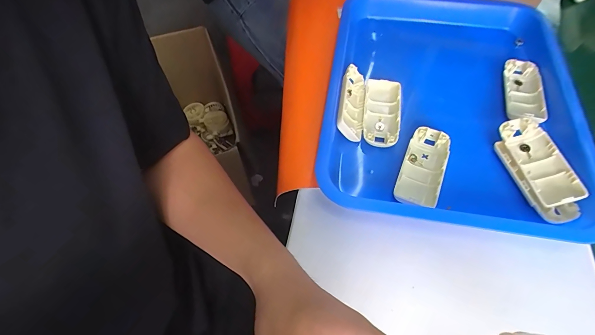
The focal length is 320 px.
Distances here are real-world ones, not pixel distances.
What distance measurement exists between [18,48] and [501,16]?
22.54 inches

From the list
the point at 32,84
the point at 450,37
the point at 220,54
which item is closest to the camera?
the point at 32,84

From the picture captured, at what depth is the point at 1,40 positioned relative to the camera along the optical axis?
0.538 feet

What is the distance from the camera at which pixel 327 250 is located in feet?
1.155

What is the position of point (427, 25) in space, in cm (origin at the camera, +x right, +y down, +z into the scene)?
(21.7, -23.8, 53.1)

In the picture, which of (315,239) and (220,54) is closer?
(315,239)

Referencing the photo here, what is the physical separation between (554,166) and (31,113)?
0.464 m

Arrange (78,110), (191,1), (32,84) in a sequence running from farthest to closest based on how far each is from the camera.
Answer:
(191,1) → (78,110) → (32,84)

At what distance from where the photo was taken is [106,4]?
20.9 cm

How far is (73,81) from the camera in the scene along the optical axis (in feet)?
0.645

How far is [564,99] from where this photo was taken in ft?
1.420

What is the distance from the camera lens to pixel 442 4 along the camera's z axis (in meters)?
0.506

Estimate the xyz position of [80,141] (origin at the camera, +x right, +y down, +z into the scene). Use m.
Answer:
(-0.143, -0.017, 0.209)

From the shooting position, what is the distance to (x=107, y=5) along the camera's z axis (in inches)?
8.26

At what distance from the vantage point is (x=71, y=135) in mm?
202

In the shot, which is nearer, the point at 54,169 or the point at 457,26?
the point at 54,169

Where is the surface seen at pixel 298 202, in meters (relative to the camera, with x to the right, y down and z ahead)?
(0.001, 0.039, 0.362)

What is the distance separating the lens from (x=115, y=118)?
230mm

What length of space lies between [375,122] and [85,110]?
32.2 cm

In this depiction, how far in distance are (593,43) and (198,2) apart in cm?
172.8

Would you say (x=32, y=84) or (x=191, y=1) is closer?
(x=32, y=84)

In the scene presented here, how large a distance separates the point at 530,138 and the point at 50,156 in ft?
1.495

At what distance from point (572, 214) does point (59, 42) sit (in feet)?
1.540
